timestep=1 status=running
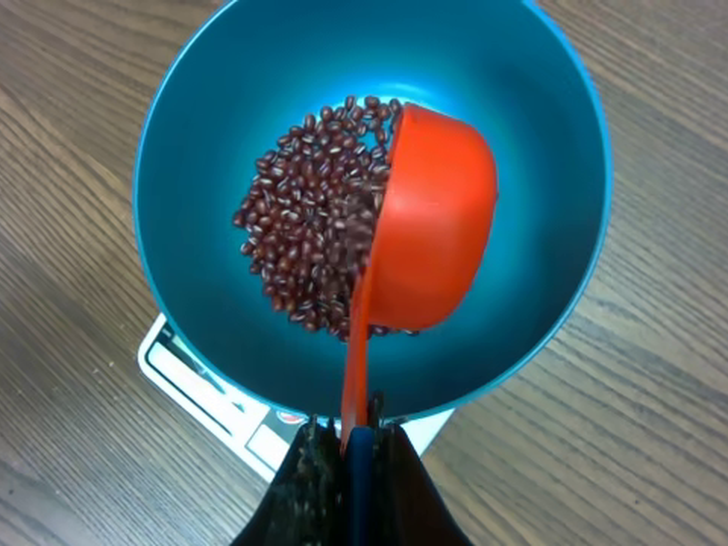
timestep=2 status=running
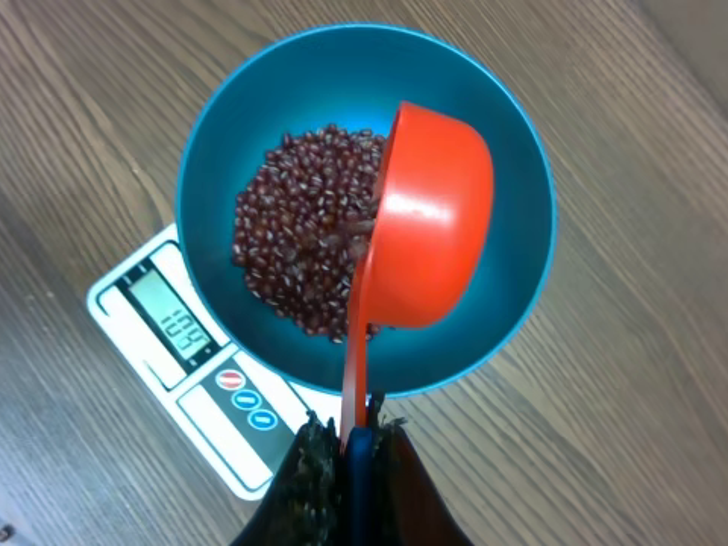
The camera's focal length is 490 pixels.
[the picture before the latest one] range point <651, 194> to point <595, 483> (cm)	14.9
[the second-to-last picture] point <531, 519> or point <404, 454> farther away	point <531, 519>
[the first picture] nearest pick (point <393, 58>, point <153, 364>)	point <393, 58>
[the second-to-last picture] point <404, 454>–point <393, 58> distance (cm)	18.7
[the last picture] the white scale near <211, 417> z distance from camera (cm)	27.5
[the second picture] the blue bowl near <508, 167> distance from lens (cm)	24.4
